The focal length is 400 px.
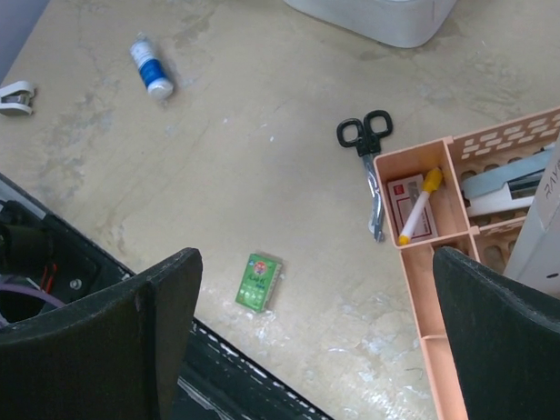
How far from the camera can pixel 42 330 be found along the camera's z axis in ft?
0.25

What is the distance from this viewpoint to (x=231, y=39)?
535mm

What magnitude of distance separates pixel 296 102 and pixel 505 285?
1.367 feet

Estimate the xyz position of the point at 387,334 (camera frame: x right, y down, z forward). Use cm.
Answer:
(11.1, 12.8, 39.7)

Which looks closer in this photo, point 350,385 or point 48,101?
point 350,385

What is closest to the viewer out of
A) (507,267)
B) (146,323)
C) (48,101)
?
(146,323)

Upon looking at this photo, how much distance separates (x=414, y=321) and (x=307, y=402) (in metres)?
0.14

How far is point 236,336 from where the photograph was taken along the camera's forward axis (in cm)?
45.7

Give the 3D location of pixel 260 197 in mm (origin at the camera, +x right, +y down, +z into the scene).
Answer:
(-22, -15, 478)

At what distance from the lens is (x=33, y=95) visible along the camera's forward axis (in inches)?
25.48

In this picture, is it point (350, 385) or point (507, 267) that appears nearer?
point (507, 267)

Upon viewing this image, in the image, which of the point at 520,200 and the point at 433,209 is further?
the point at 433,209

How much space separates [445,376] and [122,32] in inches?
24.56

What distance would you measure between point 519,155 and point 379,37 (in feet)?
0.67

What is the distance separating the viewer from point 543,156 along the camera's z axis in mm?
343

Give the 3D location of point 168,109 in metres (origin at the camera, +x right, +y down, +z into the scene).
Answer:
(-0.149, -0.136, 0.552)

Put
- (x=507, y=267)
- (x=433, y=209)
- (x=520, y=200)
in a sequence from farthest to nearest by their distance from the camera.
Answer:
(x=433, y=209), (x=520, y=200), (x=507, y=267)

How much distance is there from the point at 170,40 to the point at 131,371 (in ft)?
1.84

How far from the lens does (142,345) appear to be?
104 mm

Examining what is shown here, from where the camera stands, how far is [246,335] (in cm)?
45.3

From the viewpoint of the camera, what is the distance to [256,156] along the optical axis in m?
0.49

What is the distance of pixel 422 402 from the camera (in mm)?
373

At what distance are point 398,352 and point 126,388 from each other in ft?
1.14
